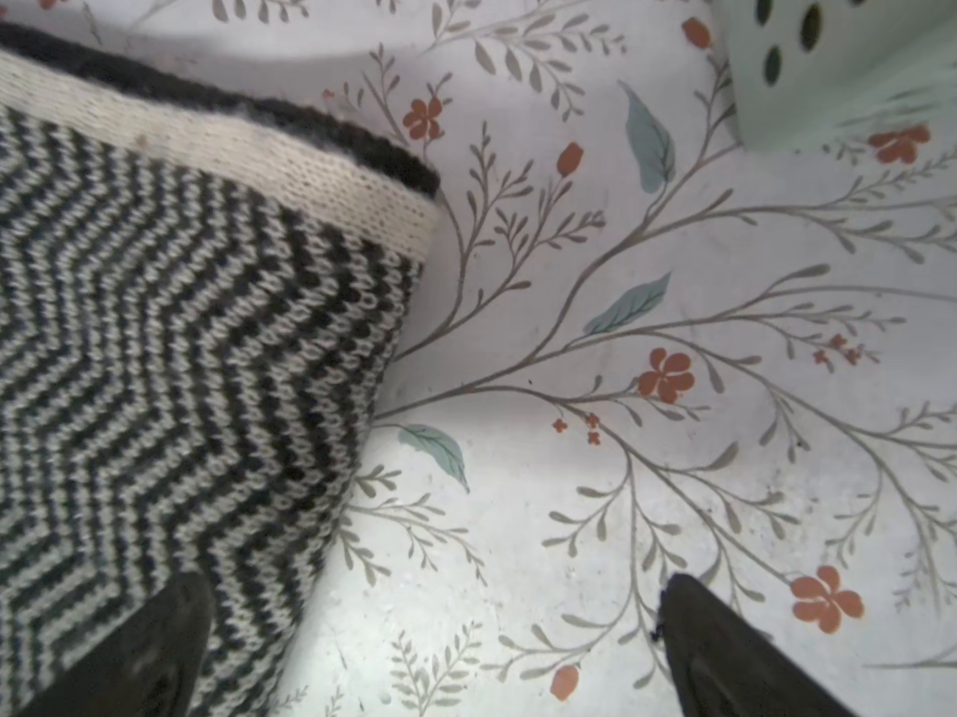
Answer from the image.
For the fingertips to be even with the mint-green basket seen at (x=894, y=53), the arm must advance 0.033 m.
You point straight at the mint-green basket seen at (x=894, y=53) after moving 0.081 m to the right and 0.093 m up.
